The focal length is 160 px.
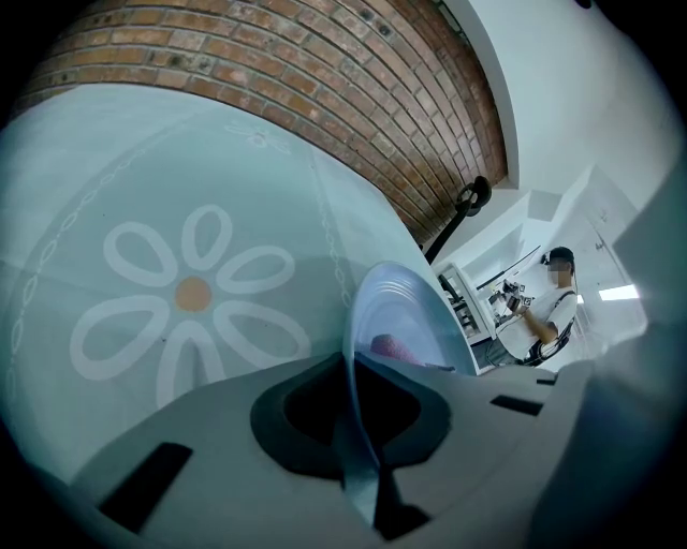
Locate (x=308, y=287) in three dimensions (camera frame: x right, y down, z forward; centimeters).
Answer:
(-3.0, 1.3, 13.7)

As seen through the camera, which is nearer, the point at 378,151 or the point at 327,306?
the point at 327,306

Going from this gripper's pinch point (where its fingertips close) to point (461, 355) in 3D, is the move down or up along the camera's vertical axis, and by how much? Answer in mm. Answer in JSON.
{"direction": "down", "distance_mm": 58}

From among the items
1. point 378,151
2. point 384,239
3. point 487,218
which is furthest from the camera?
point 487,218

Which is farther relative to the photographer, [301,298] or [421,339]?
[421,339]

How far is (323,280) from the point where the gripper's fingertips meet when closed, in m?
0.07

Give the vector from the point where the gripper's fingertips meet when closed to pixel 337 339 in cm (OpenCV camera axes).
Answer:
(-1.3, 0.1, 1.7)

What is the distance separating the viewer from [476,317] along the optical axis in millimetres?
873

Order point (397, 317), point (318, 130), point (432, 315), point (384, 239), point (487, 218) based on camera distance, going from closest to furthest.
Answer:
1. point (397, 317)
2. point (432, 315)
3. point (384, 239)
4. point (318, 130)
5. point (487, 218)

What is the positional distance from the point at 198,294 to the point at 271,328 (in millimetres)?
51

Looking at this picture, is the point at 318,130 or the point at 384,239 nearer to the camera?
the point at 384,239

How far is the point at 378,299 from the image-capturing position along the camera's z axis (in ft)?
0.51

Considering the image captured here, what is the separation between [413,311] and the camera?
0.606 feet

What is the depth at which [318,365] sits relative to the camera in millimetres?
84

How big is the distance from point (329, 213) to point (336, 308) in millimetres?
151

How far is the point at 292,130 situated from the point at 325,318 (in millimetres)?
564

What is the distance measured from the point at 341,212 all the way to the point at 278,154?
16.6 centimetres

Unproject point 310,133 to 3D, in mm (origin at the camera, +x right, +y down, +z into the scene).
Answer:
(-105, -446, 414)

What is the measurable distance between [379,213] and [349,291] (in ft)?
1.01

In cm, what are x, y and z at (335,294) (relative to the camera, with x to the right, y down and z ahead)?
(-0.8, 2.0, 15.3)

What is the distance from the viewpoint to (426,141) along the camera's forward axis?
50.0cm

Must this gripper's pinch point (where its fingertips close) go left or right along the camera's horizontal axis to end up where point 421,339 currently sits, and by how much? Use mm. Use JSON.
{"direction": "right", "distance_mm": 86}

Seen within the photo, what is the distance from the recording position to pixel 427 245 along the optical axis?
1.09 metres

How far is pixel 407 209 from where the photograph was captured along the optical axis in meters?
0.81

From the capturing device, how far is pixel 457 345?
18.3 centimetres

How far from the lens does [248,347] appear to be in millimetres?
83

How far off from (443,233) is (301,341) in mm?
686
